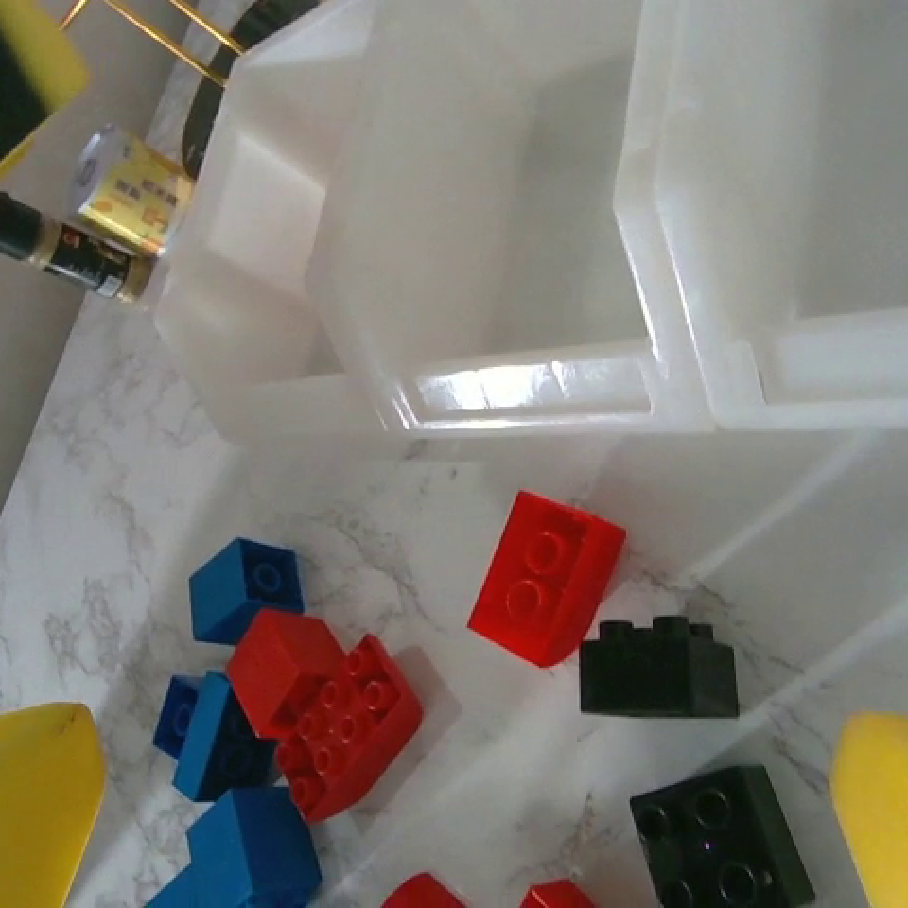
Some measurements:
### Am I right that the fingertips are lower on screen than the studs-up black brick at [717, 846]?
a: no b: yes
a

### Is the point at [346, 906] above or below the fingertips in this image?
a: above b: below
b

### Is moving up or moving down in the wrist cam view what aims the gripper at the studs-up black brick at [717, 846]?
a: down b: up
a

